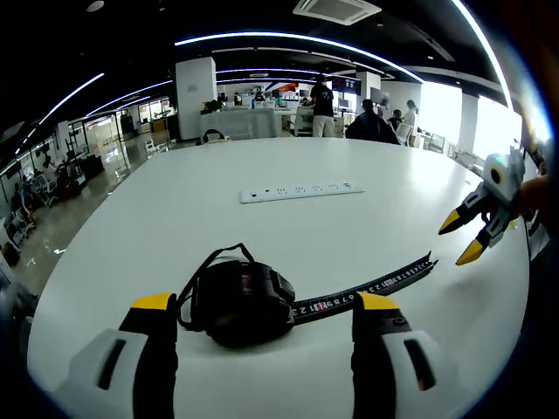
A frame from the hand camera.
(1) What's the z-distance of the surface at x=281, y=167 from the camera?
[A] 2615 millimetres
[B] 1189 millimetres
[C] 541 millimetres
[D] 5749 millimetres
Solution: [C]
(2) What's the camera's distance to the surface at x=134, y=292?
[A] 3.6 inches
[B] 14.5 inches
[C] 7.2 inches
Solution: [C]
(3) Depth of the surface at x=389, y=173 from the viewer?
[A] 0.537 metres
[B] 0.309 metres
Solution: [A]
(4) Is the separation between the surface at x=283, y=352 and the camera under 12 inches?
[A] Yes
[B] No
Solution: [A]
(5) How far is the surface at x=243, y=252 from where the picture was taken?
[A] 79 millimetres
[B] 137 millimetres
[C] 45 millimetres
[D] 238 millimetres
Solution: [D]
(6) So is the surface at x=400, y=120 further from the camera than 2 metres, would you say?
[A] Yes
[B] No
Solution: [A]
